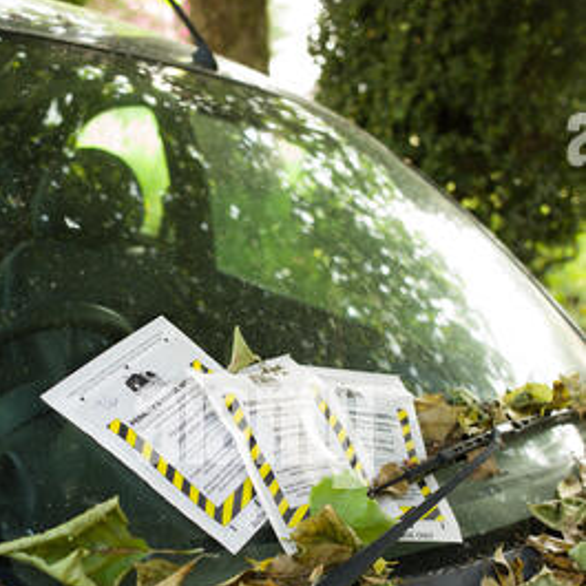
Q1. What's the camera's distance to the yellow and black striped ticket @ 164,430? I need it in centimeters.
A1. 200.8 cm

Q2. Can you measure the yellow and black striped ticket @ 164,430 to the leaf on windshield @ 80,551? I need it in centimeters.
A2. 23.3 cm

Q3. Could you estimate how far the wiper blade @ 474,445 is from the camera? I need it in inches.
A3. 82.9 in

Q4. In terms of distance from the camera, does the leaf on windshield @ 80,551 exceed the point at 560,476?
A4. nope

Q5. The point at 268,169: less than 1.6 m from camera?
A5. nope

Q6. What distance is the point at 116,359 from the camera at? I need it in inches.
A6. 81.2 in

